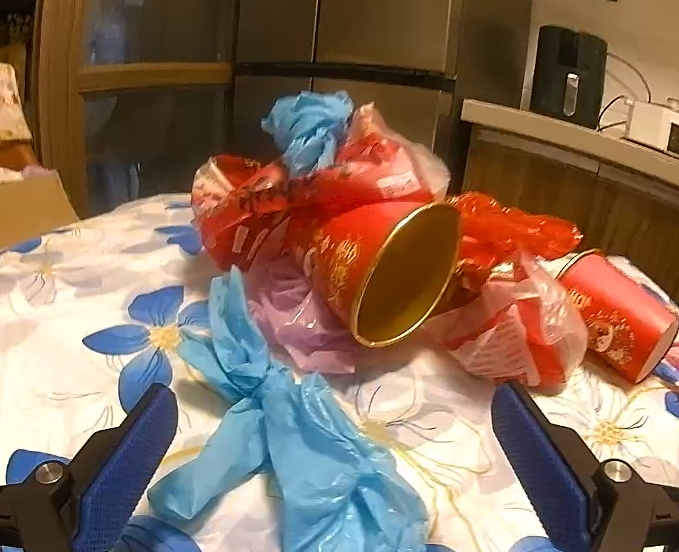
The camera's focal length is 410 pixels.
Need depth of the surface at (x=328, y=470) from the camera. Report lengths in mm.
around 122 millimetres
Not the pixel distance, the real one: how far is the surface at (x=260, y=395) from the surface at (x=551, y=249) (mm)?
around 171 millimetres
distance camera the surface at (x=505, y=149)
Report lengths in mm.
around 854 millimetres
